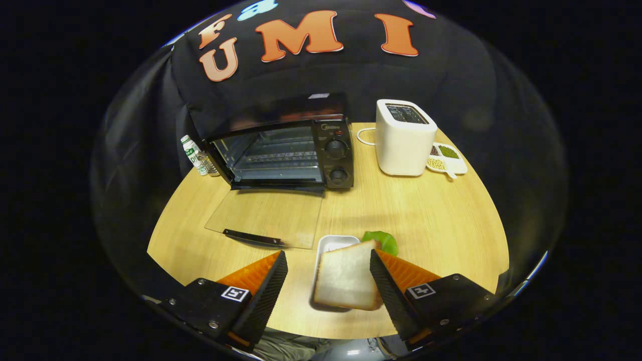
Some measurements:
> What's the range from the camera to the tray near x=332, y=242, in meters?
0.270 m
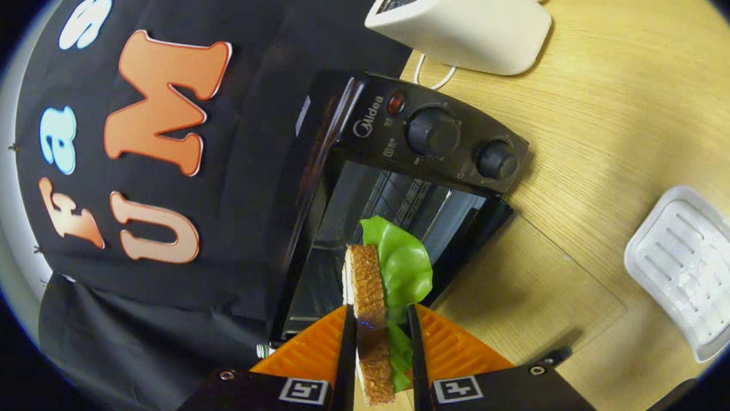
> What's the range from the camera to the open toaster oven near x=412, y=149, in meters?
0.171 m
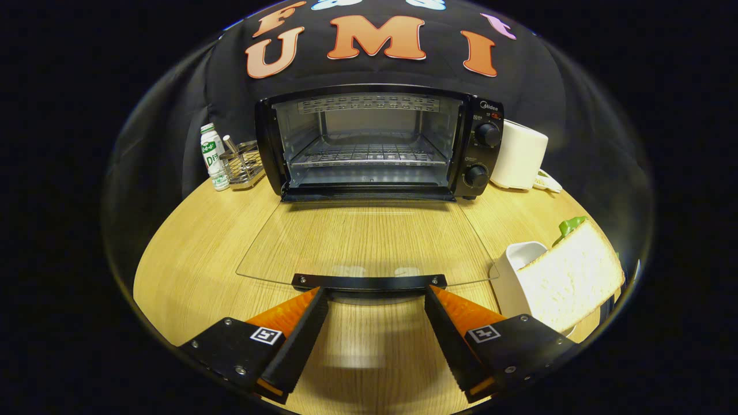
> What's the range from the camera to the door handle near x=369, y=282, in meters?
0.159 m
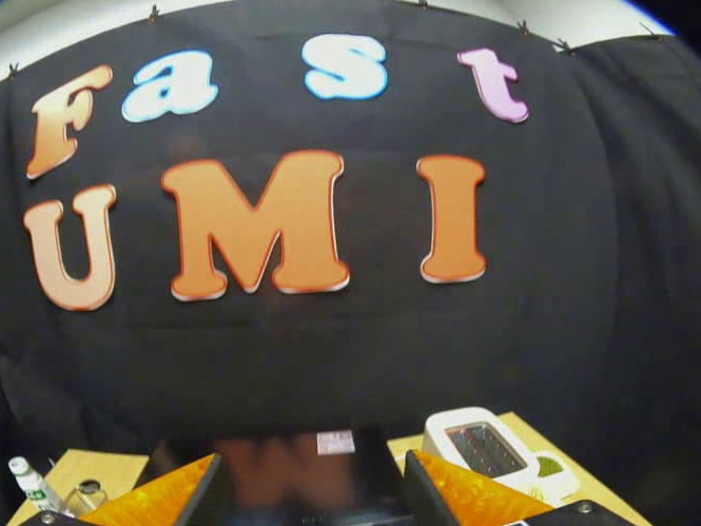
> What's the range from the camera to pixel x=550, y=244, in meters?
0.738 m
